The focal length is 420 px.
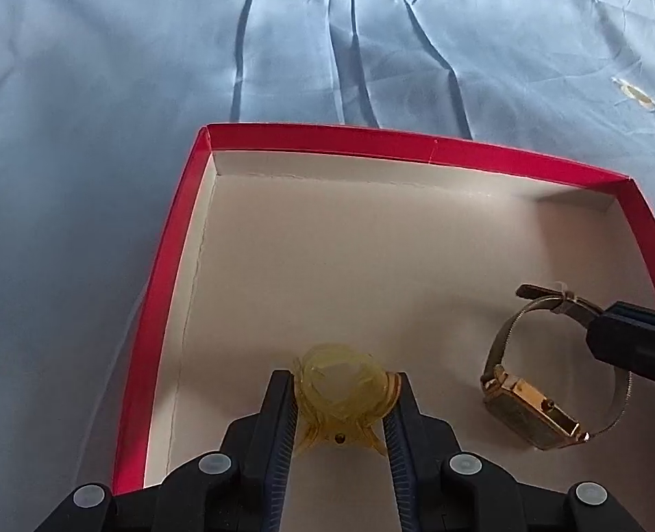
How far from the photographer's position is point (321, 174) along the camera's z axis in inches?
7.16

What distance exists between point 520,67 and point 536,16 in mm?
91

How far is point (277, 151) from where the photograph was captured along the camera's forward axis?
0.174 m

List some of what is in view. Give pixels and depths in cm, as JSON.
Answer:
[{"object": "gold square-faced wristwatch", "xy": [532, 415], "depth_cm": 11.6}, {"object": "shallow red box", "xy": [413, 147], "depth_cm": 17.4}]

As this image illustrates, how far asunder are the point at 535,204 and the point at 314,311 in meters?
0.124

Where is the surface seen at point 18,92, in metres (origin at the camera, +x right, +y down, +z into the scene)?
(-0.236, -0.134, 0.239)

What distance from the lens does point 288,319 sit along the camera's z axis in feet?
0.487

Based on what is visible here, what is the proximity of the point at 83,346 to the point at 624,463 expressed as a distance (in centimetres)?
21.6

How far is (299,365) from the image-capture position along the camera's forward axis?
0.347 ft

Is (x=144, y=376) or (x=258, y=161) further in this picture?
(x=258, y=161)

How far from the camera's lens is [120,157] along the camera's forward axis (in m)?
0.209

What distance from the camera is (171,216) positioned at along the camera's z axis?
13.5 cm

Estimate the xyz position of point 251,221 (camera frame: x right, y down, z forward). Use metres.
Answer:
(-0.031, -0.018, 0.171)

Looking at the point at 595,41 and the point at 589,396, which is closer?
the point at 589,396

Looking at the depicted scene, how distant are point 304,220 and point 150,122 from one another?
133 millimetres

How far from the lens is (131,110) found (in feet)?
0.777

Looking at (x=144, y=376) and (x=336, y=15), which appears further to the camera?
(x=336, y=15)

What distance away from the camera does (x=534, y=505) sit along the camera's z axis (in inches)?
2.61
